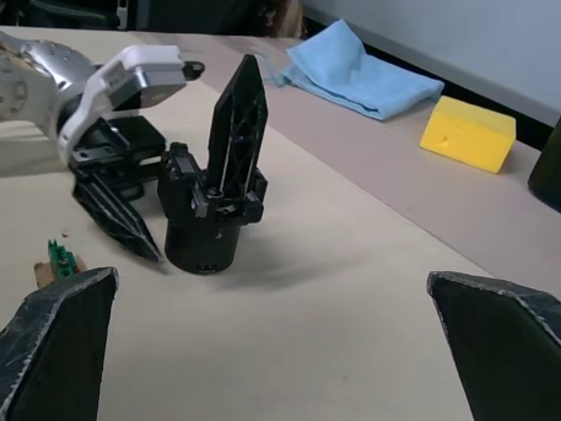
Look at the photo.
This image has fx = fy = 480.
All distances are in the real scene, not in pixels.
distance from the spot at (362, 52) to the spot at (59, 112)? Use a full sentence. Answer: The estimated distance from the spot at (59, 112) to the spot at (362, 52) is 57.8cm.
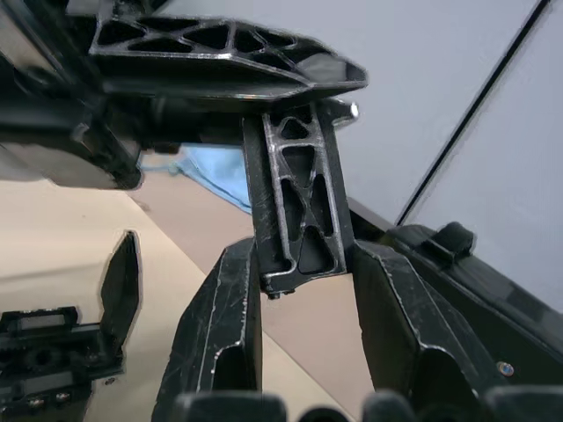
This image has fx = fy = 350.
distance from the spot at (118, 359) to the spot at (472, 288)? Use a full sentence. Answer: The estimated distance from the spot at (472, 288) to the spot at (118, 359) is 40.0cm.
